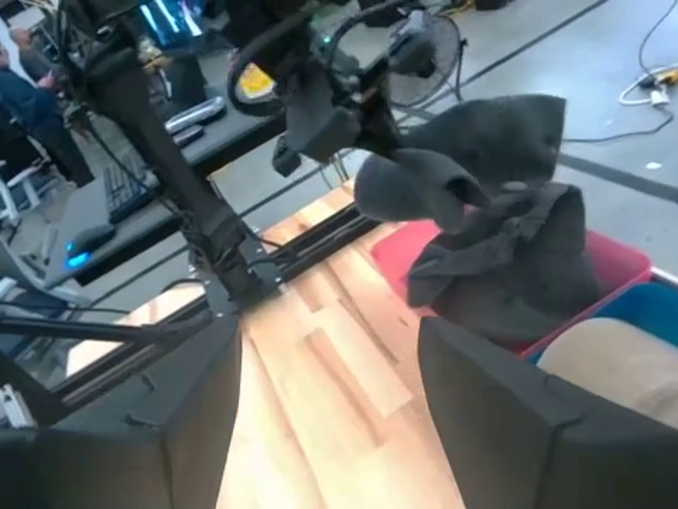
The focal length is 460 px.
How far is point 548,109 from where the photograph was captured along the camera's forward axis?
42.9 cm

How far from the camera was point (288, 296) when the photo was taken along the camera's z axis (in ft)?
2.35

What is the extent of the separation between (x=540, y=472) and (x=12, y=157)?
15.260ft

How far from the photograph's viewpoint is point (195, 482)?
6.9cm

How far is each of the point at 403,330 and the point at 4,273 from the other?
2004mm

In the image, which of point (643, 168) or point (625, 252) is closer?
point (625, 252)

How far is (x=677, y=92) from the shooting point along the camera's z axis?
2225 mm

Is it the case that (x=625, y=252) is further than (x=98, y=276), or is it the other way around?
(x=98, y=276)

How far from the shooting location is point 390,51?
0.37m

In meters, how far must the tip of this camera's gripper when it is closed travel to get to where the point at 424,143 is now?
0.38

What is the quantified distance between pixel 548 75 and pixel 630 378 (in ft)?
9.38

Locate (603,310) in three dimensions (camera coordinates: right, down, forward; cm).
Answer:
(23.6, 5.0, 43.4)

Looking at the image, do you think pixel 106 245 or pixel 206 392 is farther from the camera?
pixel 106 245

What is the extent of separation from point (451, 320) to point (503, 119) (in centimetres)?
20.1

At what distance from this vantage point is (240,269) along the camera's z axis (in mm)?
716

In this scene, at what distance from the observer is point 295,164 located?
0.44m

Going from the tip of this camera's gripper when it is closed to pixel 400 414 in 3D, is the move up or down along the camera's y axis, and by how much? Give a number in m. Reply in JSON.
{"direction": "down", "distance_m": 0.152}

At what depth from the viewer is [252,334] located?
679 millimetres

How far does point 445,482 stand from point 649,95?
2477 mm

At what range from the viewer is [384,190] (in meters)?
0.47

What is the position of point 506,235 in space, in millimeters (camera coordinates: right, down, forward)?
(165, -19, 476)

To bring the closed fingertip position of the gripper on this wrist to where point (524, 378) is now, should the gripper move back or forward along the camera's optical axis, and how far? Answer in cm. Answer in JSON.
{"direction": "back", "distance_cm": 3.3}

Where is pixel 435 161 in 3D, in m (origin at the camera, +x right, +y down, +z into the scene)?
(0.081, -0.079, 0.402)

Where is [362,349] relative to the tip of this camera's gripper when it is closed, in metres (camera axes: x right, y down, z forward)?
(0.029, 0.101, 0.472)

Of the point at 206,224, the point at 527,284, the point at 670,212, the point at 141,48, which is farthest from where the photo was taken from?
the point at 670,212

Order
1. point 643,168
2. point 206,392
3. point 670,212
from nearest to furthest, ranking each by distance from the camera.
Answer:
1. point 206,392
2. point 670,212
3. point 643,168

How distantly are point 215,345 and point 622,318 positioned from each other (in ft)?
1.49
